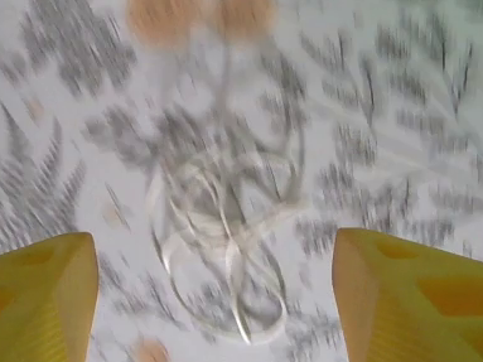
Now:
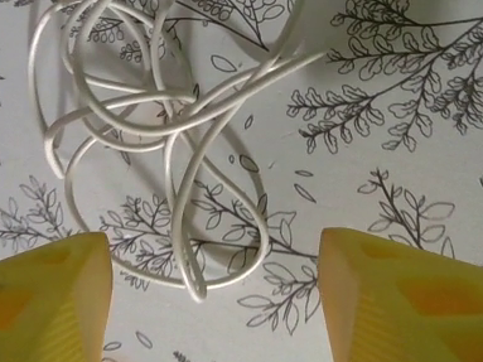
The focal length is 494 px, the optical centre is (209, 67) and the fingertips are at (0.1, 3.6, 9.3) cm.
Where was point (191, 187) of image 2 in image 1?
[242, 276]
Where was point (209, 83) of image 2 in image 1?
[250, 215]
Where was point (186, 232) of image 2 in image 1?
[239, 304]
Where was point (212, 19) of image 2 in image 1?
[251, 180]
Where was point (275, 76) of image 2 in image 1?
[285, 212]
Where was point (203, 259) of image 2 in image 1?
[249, 320]
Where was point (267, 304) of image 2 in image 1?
[287, 349]
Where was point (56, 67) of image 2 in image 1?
[163, 206]
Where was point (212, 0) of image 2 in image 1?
[251, 170]
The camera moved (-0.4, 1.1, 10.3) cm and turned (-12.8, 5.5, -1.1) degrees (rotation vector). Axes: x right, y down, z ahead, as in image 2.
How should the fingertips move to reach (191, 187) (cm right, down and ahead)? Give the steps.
Match in image 1: (242, 276)
Lens distortion: small
Without the rotation = (242, 276) rotated by (12.8, -5.5, 1.1) degrees = (191, 155)
Shift in y = 155 - 187 = -32 px
Pixels from centre = 155 - 67 = 88 px
Depth = (focal length * move down - pixels from centre * move ahead) / shift = (494 * 1.1 - 88 * 10.3) / (-32) = (543.4 - 906.4) / (-32) = -363 / (-32) = 11.3 cm
Right of the camera = (x - centre x) * depth / focal length = (191 - 209) * 11.3 / 494 = -0.4 cm
Down from the camera = (y - centre y) * depth / focal length = (187 - 67) * 11.3 / 494 = 2.7 cm
From the fingertips = (right, down, depth) - fingertips = (-0.4, 2.7, 11.3) - (0.1, 3.6, 9.3) = (-0.5, -0.9, 2.0) cm
Would the fingertips close on that exact spot? no
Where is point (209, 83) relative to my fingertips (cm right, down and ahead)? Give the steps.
Match in image 1: (250, 215)
Lens distortion: small
Without the rotation = (250, 215) rotated by (12.8, -5.5, 1.1) degrees = (200, 100)
Shift in y = 100 - 83 = 17 px
Pixels from centre = 100 - 67 = 33 px
Depth = (focal length * move down - pixels from centre * move ahead) / shift = (494 * 1.1 - 33 * 10.3) / 17 = (543.4 - 339.9) / 17 = 203.5 / 17 = 12.0 cm
Right of the camera = (x - centre x) * depth / focal length = (209 - 209) * 12.0 / 494 = 0.0 cm
Down from the camera = (y - centre y) * depth / focal length = (83 - 67) * 12.0 / 494 = 0.4 cm
From the fingertips = (right, down, depth) - fingertips = (0.0, 0.4, 12.0) - (0.1, 3.6, 9.3) = (-0.1, -3.2, 2.7) cm
Would the fingertips close on that exact spot? no
